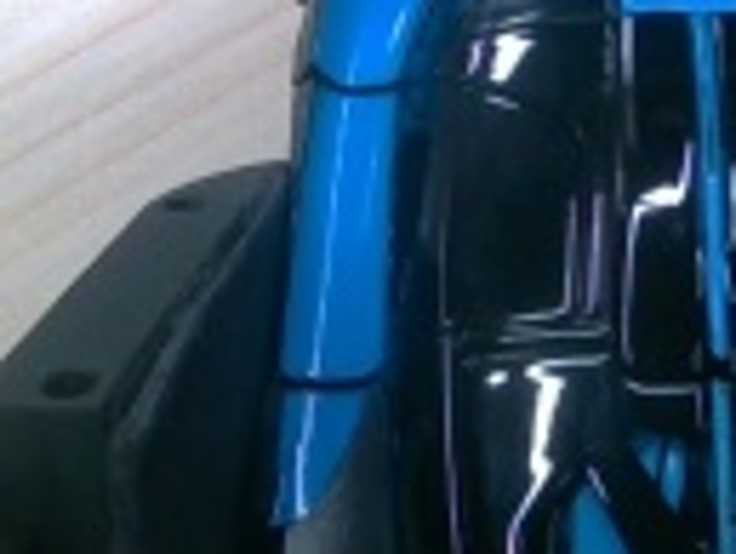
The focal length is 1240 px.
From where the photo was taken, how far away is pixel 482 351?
0.081m

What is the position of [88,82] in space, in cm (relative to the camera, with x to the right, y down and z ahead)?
(-4.9, -3.5, 22.9)

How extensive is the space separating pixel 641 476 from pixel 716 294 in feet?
0.041

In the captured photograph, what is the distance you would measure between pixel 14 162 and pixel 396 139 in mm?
146

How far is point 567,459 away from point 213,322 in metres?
0.023

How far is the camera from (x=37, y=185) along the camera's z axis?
0.219 m

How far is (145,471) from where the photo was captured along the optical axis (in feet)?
0.226

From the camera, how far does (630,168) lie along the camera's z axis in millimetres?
82

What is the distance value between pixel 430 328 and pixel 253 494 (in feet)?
0.050

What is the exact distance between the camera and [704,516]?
75 millimetres

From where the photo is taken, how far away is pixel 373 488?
0.081 m

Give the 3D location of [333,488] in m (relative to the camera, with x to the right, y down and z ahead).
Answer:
(-0.002, 0.013, 0.081)

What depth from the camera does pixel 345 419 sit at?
83 mm

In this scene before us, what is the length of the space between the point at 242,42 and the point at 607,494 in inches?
6.70

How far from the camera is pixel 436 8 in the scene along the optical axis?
91mm

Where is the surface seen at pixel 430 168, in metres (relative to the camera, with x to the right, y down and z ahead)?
(0.005, -0.008, 0.087)

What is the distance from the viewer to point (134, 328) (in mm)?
74
